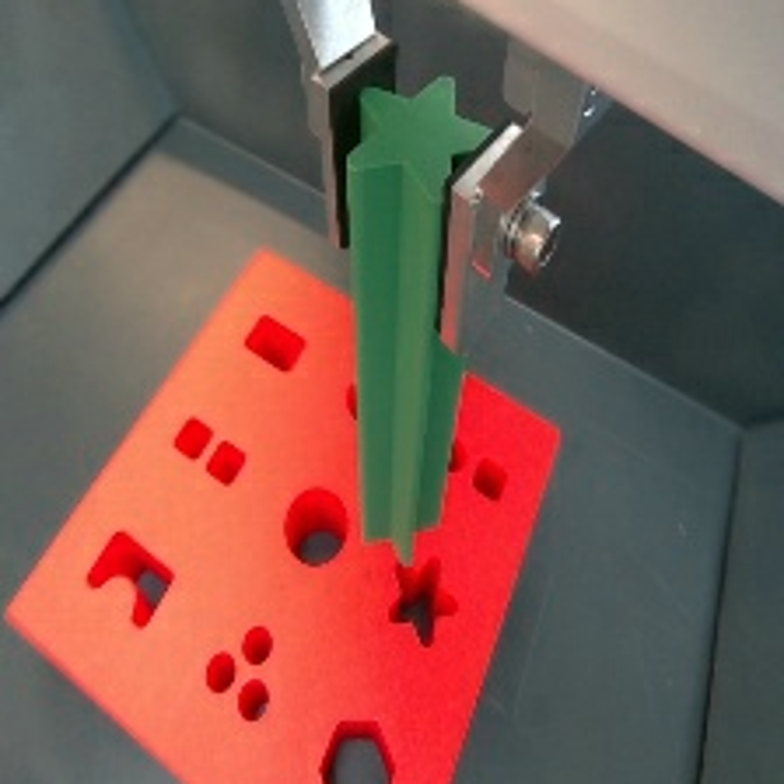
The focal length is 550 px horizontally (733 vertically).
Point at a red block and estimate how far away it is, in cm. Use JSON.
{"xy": [330, 425], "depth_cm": 33.9}
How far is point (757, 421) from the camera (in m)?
0.401
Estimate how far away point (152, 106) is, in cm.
51.0
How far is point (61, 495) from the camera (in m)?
0.361
